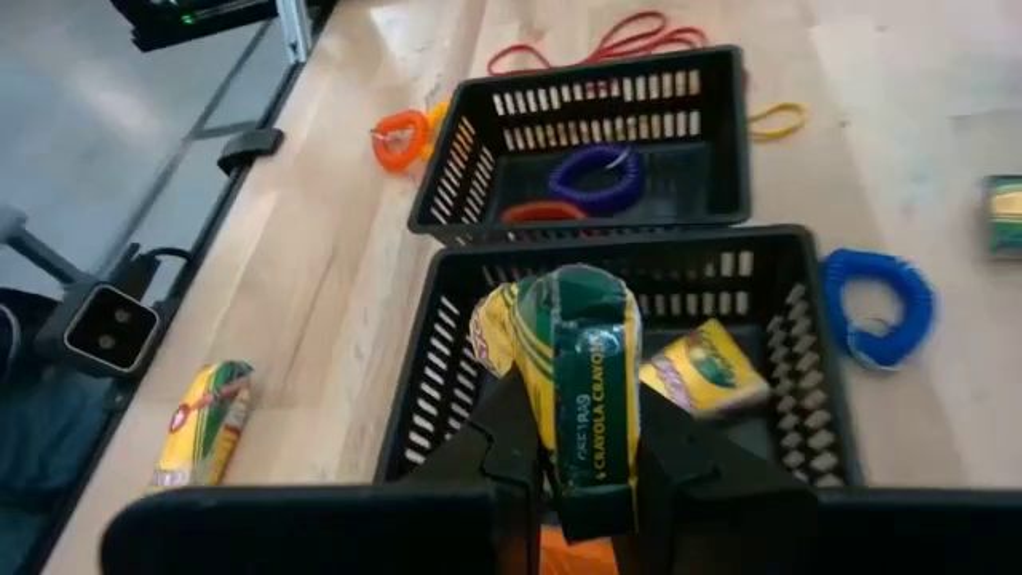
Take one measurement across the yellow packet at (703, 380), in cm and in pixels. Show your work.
Real span ≈ 3.2 cm
Edges: (674, 342), (725, 409)
Apparent span = √((725 − 674)² + (409 − 342)²) = 84 px
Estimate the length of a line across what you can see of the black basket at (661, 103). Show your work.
Real span ≈ 15.5 cm
Edges: (430, 165), (746, 133)
Apparent span = √((746 − 430)² + (165 − 133)²) = 318 px
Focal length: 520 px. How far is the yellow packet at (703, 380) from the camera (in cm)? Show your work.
Distance from the camera = focal length × real span / apparent span = 520 × 3.2 / 84 = 19.8 cm
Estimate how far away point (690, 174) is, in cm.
28.7
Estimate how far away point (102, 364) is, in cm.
30.2
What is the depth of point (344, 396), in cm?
27.4
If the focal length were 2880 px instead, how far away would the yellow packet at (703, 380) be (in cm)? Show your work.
Distance from the camera = focal length × real span / apparent span = 2880 × 3.2 / 84 = 109.7 cm
